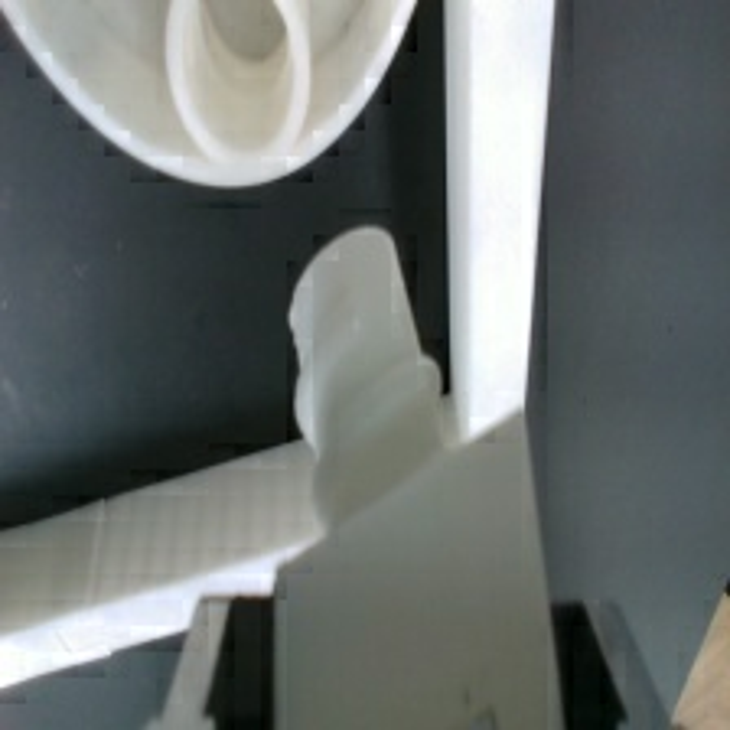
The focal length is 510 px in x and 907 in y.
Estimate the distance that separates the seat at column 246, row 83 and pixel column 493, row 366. about 3.7 in
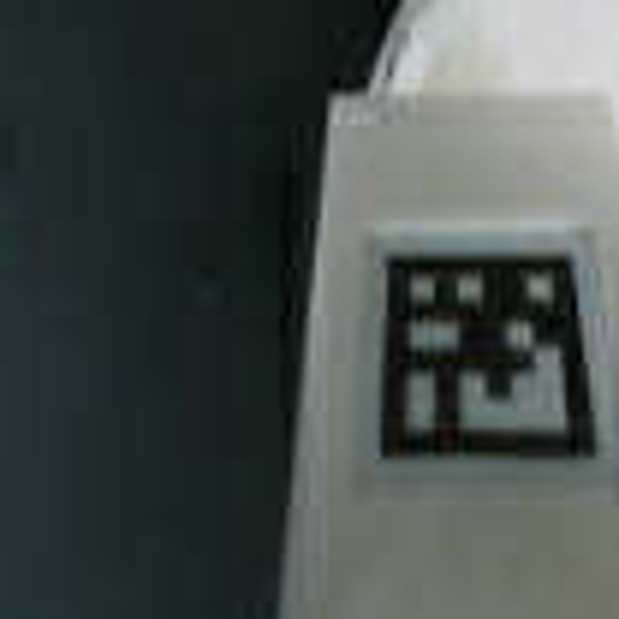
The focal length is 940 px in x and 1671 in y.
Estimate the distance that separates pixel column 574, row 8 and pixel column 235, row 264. about 2.5 in
